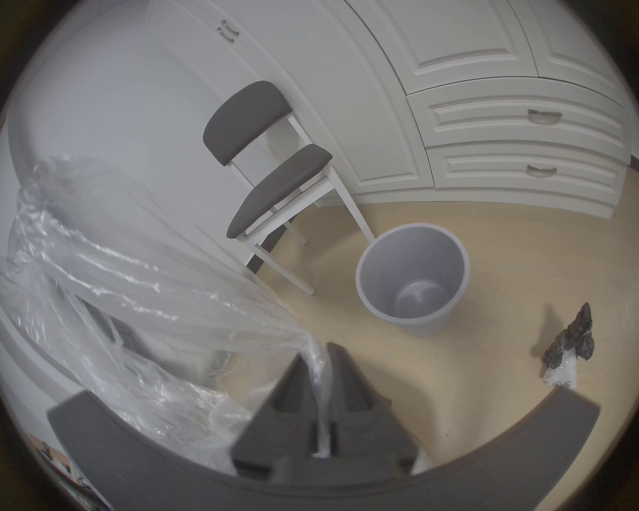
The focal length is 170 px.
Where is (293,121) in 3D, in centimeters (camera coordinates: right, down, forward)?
(-10.6, -55.5, 59.7)

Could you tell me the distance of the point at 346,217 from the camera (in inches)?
37.46

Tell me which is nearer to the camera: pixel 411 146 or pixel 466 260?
pixel 466 260

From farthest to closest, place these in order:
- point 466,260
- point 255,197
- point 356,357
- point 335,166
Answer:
point 335,166
point 255,197
point 356,357
point 466,260

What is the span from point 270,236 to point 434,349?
1.15m

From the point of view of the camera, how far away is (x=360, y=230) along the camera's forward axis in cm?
82.0

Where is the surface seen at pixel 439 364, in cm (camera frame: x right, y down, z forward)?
(31.0, 27.9, 34.2)

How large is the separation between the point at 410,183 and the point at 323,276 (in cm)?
55.6

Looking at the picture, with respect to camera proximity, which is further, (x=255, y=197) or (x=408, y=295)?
(x=255, y=197)

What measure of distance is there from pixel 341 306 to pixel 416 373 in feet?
1.13

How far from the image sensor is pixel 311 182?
450 mm

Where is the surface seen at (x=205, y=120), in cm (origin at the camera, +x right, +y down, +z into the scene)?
(-71.0, -84.4, 77.7)

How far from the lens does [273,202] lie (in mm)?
433

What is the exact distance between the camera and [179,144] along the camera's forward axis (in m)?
0.71

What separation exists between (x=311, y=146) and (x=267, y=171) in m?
0.67

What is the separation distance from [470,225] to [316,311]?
0.68m

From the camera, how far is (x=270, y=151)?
889mm

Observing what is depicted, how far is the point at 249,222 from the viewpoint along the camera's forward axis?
0.46m

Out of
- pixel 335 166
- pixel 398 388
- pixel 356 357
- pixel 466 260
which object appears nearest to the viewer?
pixel 466 260

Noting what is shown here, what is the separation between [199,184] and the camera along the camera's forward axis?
85.3 centimetres

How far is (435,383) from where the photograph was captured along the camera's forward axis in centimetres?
31.9

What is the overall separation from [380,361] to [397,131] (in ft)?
2.43

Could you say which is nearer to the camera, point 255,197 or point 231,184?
point 255,197
